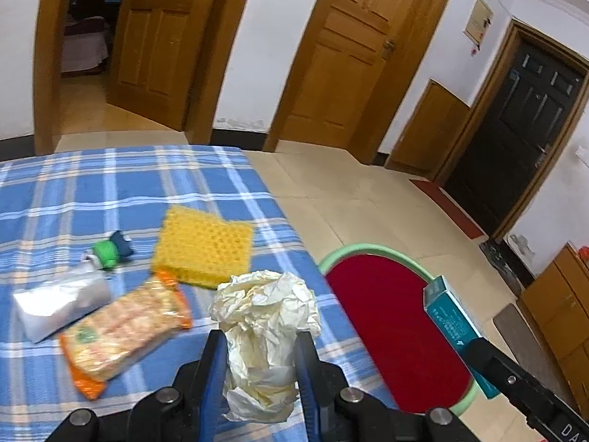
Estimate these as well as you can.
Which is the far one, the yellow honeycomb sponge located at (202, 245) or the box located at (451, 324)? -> The yellow honeycomb sponge is the more distant one.
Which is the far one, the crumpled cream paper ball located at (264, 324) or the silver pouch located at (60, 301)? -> The silver pouch is the more distant one.
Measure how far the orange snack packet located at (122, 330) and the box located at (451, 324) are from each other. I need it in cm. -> About 20.4 cm.
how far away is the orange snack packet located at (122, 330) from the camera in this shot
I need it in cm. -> 16.8 cm from the camera.
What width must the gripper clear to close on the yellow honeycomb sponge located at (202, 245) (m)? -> About 0.078 m.
